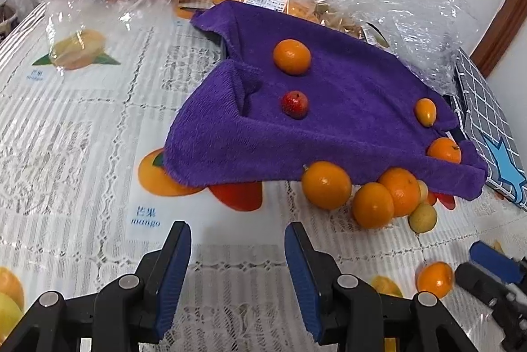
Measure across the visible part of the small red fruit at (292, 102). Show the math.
Actual size ≈ 2.4 cm
Opposite edges: (281, 98), (308, 109)
Size in the image = √((308 - 281)² + (109 - 98)²) = 29 px
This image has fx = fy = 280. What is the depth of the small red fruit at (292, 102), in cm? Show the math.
Distance from the camera = focal length × actual size / size in the image = 280 × 2.4 / 29 = 23.2 cm
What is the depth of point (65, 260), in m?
0.12
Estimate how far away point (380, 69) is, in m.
0.35
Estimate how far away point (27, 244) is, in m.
0.12
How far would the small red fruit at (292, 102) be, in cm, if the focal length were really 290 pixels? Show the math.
Distance from the camera = focal length × actual size / size in the image = 290 × 2.4 / 29 = 24.0 cm
